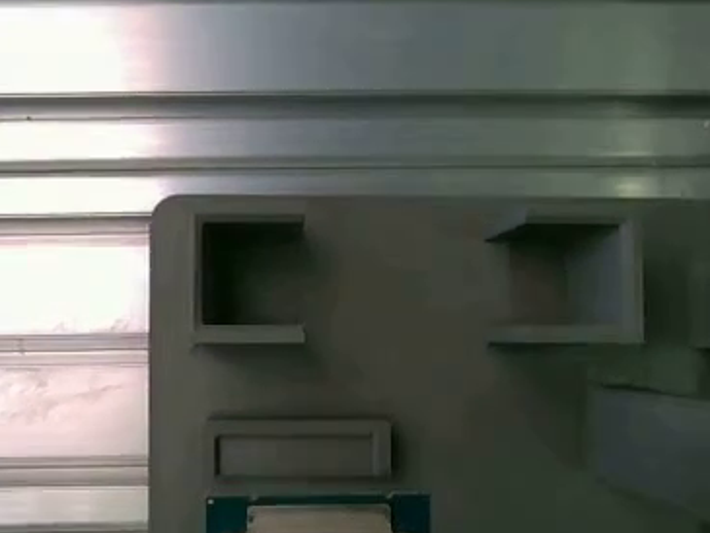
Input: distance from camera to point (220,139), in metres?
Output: 0.256 metres
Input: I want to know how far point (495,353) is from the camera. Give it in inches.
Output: 10.0 inches
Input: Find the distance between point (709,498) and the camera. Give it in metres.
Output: 0.194 metres
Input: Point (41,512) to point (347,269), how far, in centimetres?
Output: 12.7 centimetres
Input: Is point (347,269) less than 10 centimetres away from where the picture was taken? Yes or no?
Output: no
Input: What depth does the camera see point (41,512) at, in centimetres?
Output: 23.9 centimetres
